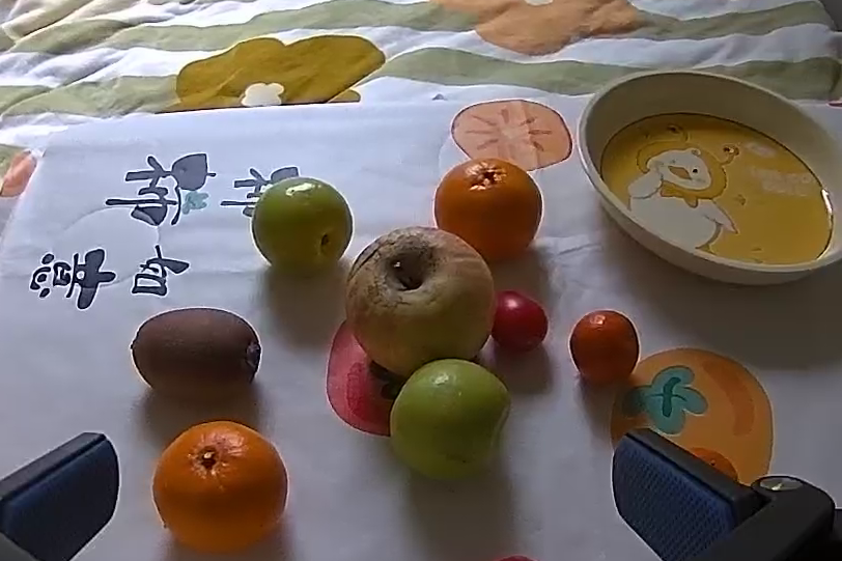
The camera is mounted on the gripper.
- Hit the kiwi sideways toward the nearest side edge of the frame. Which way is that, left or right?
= left
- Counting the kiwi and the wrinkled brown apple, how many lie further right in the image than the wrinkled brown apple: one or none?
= none
